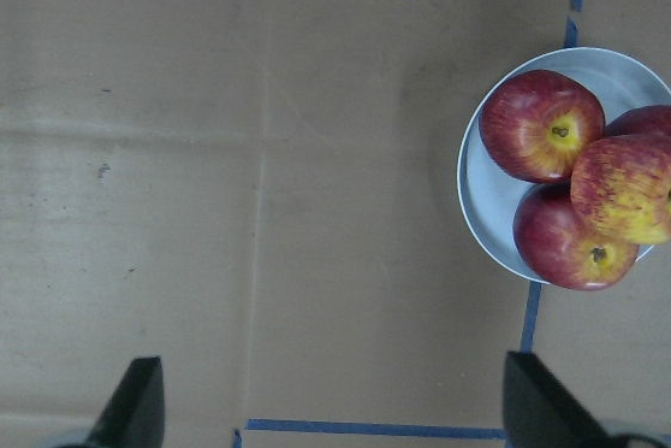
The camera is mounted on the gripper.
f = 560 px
1. The darker apple at <541, 117>: lateral and vertical shift needed to align the TCP?
(a) left: 15.1 cm; down: 6.9 cm
(b) right: 15.1 cm; up: 6.9 cm
(c) right: 15.1 cm; down: 6.9 cm
(d) left: 15.1 cm; up: 6.9 cm
b
2. hmm, the plate at <624, 84>... left of my hand or right?
(a) right
(b) left
a
3. Range to the darker apple at <541, 117>?
(a) 36.4 cm
(b) 76.0 cm
a
4. How far does the camera sit from the plate at <624, 84>?
(a) 42.9 cm
(b) 78.3 cm
a
5. How much higher or lower than the tool line is the plate at <624, 84>, as seen by the wrist camera?
(a) up: 9.3 cm
(b) down: 9.3 cm
a
